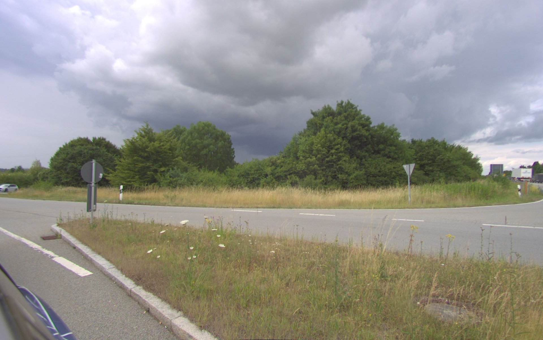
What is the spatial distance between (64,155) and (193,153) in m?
27.7

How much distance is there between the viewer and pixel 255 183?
26865mm

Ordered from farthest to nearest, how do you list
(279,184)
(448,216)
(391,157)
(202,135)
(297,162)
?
(202,135) > (391,157) > (297,162) > (279,184) > (448,216)

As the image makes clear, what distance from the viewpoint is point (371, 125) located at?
102 feet

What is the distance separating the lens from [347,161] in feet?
90.2

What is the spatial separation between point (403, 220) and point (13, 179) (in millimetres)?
87050

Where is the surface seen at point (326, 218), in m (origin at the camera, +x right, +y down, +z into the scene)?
(2.12, 1.71, 10.06)

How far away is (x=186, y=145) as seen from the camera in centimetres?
3238

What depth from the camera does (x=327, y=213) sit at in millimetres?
11688

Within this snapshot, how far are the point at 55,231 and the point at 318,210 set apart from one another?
32.1 ft

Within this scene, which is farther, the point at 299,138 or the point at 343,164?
the point at 299,138

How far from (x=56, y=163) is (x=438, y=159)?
5437 cm

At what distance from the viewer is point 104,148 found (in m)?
46.7

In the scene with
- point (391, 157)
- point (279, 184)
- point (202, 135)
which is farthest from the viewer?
point (202, 135)

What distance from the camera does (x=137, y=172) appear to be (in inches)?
1058

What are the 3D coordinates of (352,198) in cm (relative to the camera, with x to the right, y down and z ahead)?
(527, 179, 1751)

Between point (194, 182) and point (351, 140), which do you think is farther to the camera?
point (351, 140)

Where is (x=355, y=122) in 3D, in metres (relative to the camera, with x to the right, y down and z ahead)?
(9.22, -4.73, 29.52)

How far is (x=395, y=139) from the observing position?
30266 mm

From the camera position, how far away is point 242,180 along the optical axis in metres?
27.0

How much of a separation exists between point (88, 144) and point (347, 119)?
1647 inches

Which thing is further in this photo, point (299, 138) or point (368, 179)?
point (299, 138)

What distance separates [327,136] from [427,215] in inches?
714
